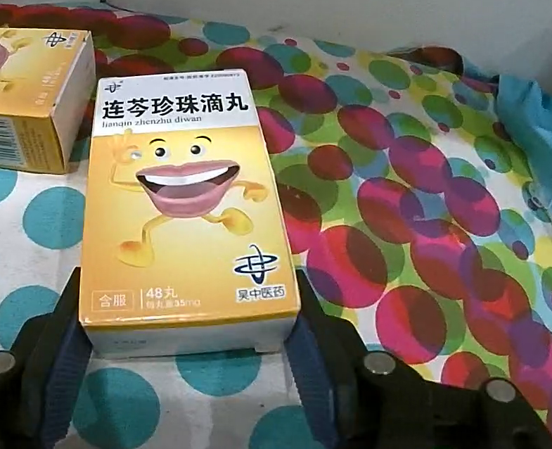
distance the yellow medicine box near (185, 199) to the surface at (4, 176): 8 centimeters.
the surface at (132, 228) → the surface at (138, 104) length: 4 centimeters.
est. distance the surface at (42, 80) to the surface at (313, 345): 12 centimeters.
